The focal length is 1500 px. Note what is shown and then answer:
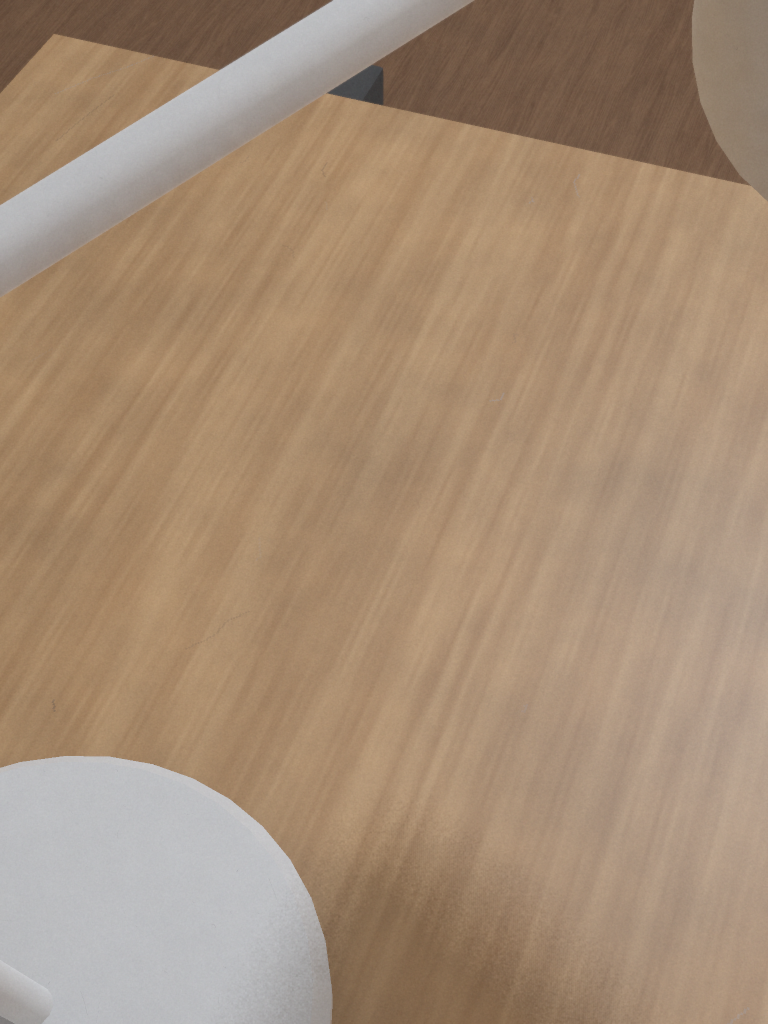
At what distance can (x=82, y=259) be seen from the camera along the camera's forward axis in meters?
0.64

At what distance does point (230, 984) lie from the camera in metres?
0.42

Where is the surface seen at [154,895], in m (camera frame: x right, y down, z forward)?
(-0.067, 0.111, 0.434)

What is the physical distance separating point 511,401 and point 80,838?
241mm

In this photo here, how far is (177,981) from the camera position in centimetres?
41.8

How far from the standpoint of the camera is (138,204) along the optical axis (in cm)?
24.0

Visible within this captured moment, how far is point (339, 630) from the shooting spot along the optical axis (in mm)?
515

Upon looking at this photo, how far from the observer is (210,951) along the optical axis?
16.66 inches

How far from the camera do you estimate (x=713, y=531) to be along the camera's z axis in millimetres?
541

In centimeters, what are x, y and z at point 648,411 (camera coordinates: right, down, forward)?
(10.2, -3.9, 57.9)

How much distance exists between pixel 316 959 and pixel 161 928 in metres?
0.04

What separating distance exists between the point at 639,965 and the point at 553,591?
13.7 cm

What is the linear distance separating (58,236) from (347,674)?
288mm

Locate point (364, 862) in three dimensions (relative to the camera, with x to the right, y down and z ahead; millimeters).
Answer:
(-6, 108, 460)

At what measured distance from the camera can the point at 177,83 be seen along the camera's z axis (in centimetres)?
71.9

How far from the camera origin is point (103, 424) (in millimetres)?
577

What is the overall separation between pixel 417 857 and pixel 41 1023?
121mm

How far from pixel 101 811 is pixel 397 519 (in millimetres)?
157

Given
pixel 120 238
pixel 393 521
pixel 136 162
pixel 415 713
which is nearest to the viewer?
pixel 136 162

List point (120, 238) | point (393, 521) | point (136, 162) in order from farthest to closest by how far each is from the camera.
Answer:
point (120, 238) > point (393, 521) > point (136, 162)

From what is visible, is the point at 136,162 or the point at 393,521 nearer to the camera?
the point at 136,162

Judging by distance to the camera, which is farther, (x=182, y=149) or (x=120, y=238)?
(x=120, y=238)

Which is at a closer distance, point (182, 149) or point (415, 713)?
point (182, 149)
